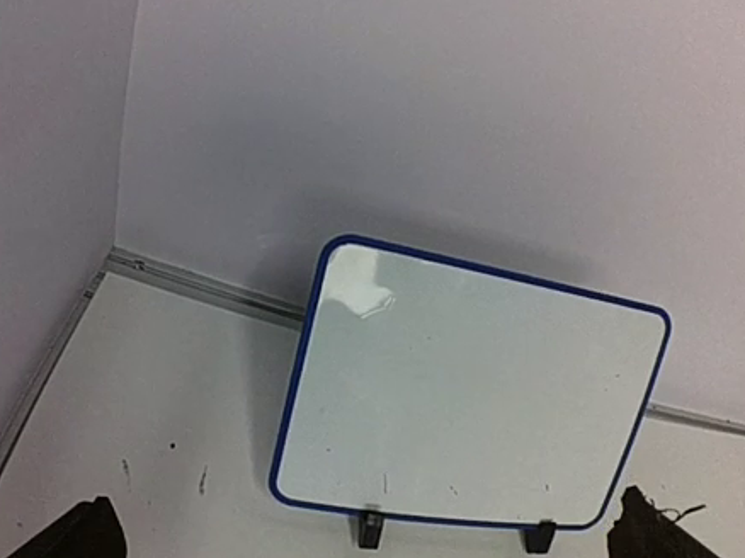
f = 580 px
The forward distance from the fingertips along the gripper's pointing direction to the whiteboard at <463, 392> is 26.7 cm.
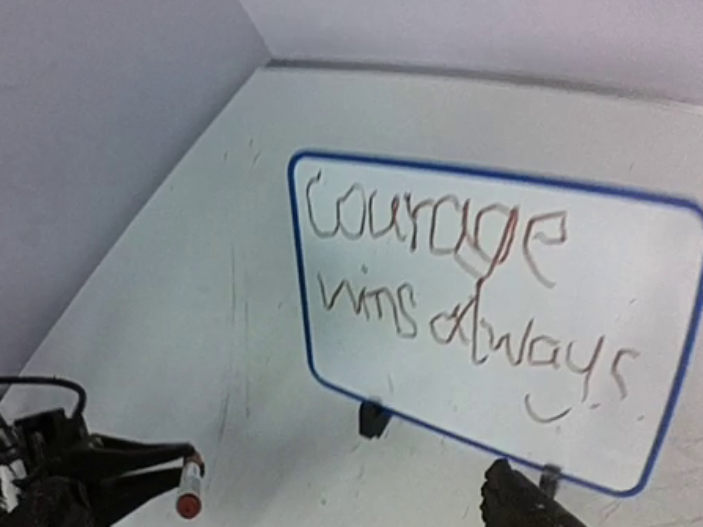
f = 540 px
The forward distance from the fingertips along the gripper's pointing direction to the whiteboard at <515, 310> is 20.4 cm.
